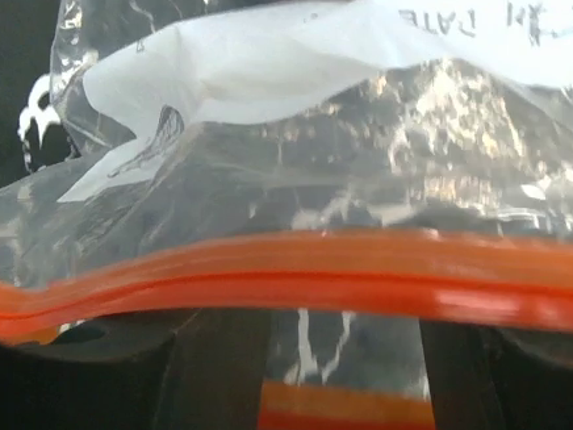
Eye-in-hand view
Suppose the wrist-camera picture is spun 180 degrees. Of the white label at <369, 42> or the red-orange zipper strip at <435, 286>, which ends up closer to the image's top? The red-orange zipper strip
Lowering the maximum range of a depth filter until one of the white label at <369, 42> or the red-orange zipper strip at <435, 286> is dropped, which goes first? The white label
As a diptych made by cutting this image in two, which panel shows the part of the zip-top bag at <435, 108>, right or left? Right
